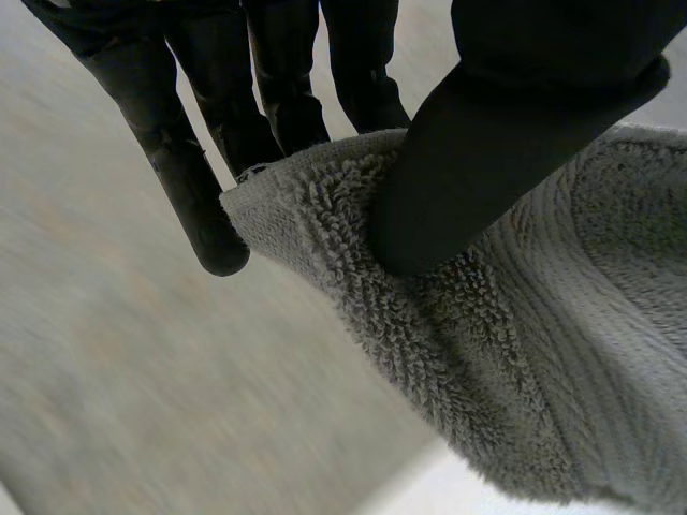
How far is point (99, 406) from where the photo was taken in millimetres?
558

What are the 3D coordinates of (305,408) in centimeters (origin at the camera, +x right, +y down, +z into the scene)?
(-5.6, 21.1, 60.1)

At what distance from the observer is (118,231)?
1.911 ft

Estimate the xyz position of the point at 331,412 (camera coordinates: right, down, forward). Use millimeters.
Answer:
(-19, 219, 607)

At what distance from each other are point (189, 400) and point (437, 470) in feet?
1.164

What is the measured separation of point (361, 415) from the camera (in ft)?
2.013

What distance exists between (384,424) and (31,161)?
619 millimetres

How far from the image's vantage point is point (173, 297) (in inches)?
23.08

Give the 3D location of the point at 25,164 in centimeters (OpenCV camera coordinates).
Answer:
(-43.7, -13.2, 57.1)

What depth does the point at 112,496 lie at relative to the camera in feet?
1.803

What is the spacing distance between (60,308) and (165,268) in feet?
0.475

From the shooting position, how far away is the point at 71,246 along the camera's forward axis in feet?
1.874

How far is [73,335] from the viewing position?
0.562 metres

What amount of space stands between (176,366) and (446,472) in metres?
0.394

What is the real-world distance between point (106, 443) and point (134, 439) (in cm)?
3.5

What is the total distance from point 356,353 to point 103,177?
0.438 meters

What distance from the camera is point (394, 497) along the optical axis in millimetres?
585

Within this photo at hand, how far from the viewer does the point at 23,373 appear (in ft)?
1.797
